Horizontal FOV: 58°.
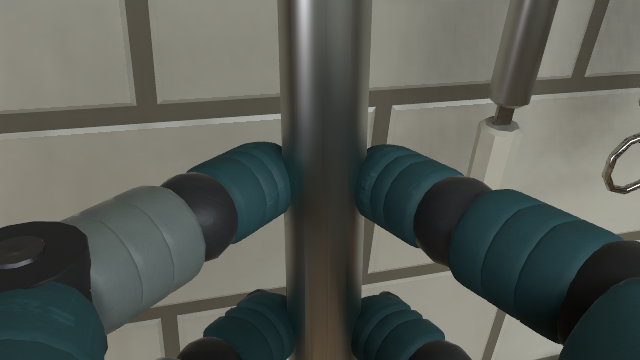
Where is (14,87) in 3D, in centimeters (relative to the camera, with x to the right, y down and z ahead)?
(-11.1, -3.4, 21.0)

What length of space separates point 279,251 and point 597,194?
19.0 cm

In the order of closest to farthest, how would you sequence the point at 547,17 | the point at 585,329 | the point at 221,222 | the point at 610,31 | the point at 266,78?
the point at 585,329, the point at 221,222, the point at 547,17, the point at 266,78, the point at 610,31

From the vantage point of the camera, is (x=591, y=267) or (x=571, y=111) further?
(x=571, y=111)

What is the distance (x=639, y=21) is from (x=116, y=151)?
248 millimetres

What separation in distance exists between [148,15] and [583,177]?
0.25m

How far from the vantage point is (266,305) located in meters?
0.13

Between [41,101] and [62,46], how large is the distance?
0.02 m

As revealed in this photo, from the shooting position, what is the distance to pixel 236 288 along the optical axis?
11.54 inches

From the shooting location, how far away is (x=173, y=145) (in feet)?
0.79

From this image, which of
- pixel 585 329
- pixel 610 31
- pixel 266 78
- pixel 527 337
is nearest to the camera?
pixel 585 329

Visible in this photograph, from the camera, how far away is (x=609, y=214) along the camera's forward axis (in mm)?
349

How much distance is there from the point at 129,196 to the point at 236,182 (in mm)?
19

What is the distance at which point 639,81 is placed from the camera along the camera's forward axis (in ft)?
0.98

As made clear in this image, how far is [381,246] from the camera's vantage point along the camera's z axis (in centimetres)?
30.7

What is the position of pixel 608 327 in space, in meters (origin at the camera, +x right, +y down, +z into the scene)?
(0.032, 0.016, 0.064)

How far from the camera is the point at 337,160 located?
10.6 centimetres

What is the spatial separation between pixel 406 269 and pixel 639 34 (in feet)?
0.55

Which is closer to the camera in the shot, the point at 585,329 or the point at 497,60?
the point at 585,329

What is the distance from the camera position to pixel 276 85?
0.786 ft

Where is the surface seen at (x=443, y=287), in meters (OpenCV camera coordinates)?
(0.073, 0.063, 0.340)

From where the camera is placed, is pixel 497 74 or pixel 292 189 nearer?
pixel 292 189

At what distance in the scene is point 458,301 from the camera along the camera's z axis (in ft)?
1.15
